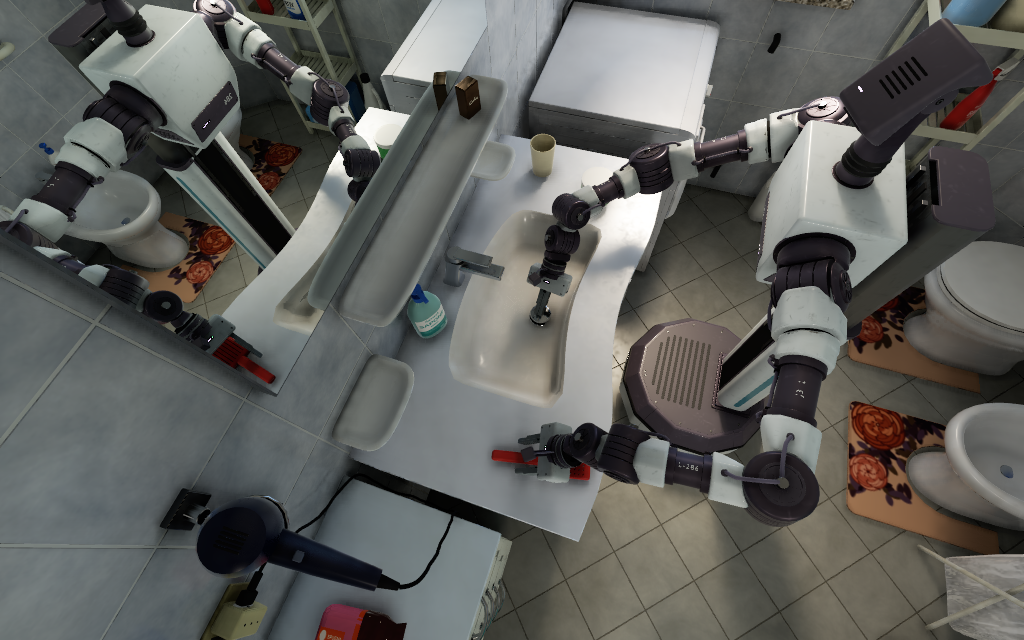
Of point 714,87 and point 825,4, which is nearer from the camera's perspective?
point 825,4

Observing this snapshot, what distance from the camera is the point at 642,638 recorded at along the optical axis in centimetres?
159.9

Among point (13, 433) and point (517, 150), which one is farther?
point (517, 150)

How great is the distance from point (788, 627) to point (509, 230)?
5.393 ft

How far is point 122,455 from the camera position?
0.522 meters

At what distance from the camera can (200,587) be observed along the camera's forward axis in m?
0.705

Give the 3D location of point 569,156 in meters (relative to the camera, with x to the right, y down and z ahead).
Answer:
(0.178, -0.507, 1.439)

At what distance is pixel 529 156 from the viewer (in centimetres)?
144.8

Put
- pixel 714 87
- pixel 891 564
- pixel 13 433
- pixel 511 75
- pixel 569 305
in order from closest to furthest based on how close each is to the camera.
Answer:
pixel 13 433, pixel 569 305, pixel 511 75, pixel 891 564, pixel 714 87

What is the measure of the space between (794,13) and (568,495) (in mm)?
1838

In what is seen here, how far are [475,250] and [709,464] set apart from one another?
0.825m

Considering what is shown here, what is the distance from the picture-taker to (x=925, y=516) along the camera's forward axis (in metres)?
1.713

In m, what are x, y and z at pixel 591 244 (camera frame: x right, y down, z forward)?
(0.230, -0.219, 1.345)

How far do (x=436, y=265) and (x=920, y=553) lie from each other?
1.987m

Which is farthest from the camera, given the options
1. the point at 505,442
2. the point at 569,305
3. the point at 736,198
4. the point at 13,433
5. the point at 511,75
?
the point at 736,198

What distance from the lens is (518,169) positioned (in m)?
1.426

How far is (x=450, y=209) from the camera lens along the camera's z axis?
932mm

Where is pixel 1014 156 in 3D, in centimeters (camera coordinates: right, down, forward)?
(198.3, -64.5, 183.2)

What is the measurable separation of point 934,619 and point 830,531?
1.245 ft

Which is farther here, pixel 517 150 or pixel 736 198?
pixel 736 198

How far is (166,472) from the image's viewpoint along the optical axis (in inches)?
23.09

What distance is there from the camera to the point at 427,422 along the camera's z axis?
3.573 ft

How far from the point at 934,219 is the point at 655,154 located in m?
0.543
